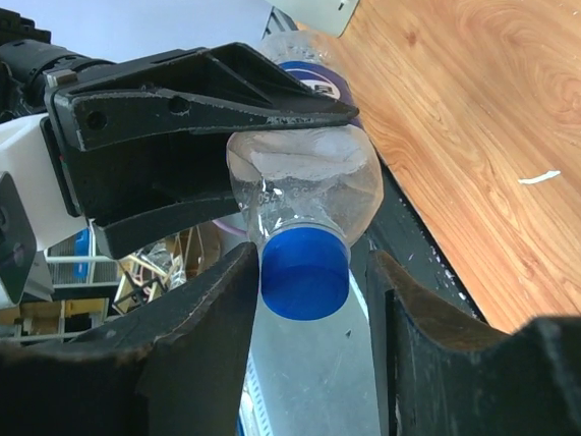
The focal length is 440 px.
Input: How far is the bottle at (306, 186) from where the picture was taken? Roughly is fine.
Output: 17 centimetres
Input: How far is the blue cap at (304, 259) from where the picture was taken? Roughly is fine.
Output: 14 centimetres
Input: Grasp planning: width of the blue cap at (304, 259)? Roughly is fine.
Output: 3 centimetres
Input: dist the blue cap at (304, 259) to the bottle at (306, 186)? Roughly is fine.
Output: 4 centimetres
